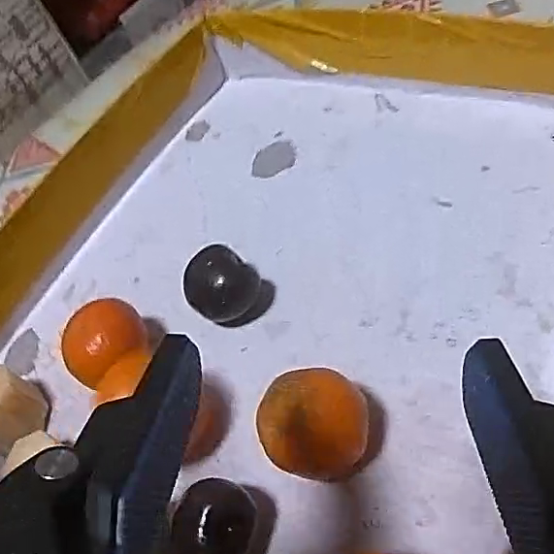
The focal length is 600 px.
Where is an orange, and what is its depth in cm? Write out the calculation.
Pixel: (313, 419)
Endpoints: (255, 424), (370, 424)
Apparent size = 370 - 255 = 115 px
Real size ≈ 3.2 cm
Depth = focal length · real size / apparent size = 600 · 3.2 / 115 = 16.7 cm
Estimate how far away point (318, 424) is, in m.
0.155
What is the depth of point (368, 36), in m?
0.280
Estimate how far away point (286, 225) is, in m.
0.247
